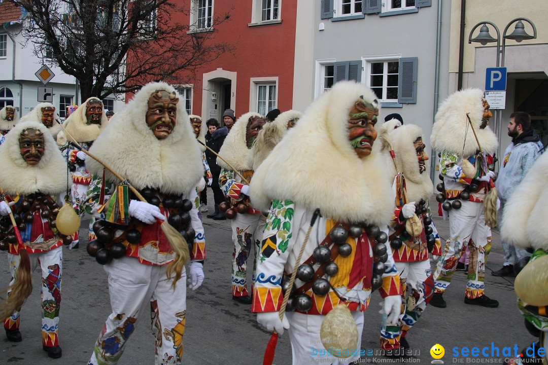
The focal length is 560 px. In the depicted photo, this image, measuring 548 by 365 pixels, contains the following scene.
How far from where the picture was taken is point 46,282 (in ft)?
15.4

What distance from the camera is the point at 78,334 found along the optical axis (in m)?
5.16

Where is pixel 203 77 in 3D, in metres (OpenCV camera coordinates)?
(-2.68, -3.99, 21.02)

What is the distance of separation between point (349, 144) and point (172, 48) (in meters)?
14.3

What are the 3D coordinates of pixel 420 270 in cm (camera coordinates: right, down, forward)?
(128, 77, 486)

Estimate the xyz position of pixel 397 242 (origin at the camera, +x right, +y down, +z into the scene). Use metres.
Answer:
(1.04, 0.51, 4.71)

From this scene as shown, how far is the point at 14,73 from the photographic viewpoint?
33.1 m

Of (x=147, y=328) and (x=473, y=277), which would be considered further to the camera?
(x=473, y=277)

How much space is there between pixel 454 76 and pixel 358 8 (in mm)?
3936

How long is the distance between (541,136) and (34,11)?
13787mm

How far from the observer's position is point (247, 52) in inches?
771

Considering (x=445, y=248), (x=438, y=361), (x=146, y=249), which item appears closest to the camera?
(x=146, y=249)

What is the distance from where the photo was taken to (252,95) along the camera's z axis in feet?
64.9

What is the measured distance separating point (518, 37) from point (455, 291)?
623cm

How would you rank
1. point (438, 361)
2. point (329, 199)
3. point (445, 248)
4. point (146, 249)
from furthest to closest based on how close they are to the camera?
point (445, 248) > point (438, 361) > point (146, 249) > point (329, 199)

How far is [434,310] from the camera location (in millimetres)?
6203

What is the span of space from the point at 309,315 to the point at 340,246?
41cm

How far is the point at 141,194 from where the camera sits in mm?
3666

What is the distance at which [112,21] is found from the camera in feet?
51.0

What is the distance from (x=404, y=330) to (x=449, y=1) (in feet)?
40.3

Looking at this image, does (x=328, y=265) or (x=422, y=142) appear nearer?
(x=328, y=265)

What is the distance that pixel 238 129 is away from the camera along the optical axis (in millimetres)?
6789

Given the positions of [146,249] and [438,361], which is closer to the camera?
[146,249]
